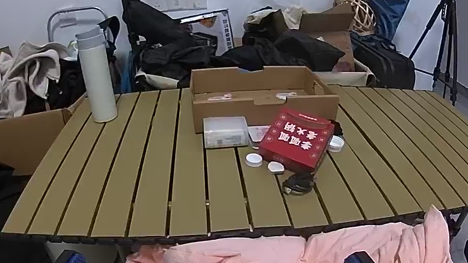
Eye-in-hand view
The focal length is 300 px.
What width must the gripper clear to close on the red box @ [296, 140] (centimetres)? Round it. Approx. 11 cm.
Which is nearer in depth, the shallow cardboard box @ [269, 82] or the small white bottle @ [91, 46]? The small white bottle.
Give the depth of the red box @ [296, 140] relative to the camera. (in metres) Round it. Approx. 0.50 m.
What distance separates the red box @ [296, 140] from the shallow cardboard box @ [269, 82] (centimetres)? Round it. Approx. 32 cm.
